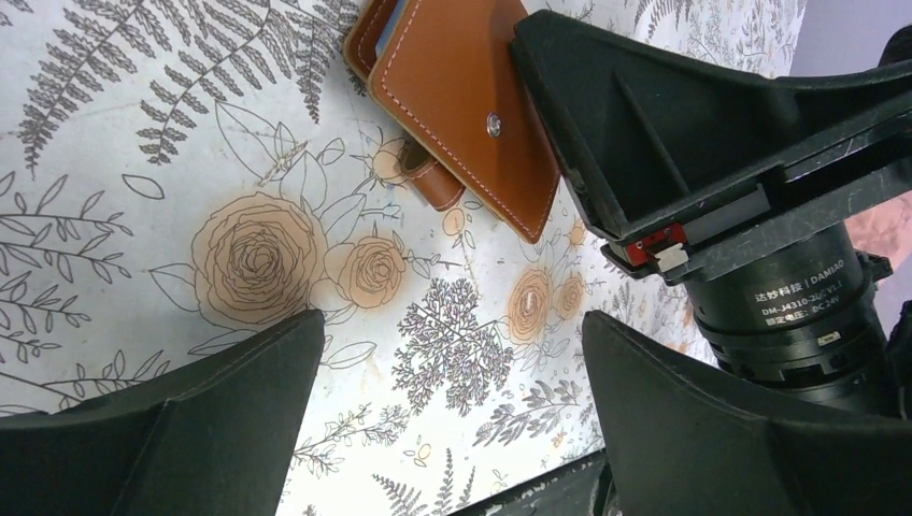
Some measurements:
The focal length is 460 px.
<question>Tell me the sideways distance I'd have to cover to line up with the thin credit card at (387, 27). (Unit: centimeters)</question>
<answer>Left by 1.9 centimeters</answer>
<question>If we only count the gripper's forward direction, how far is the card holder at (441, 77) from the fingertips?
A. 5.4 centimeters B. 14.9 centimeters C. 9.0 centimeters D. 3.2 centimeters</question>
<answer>A</answer>
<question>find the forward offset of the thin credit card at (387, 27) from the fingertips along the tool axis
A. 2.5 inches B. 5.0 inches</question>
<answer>A</answer>
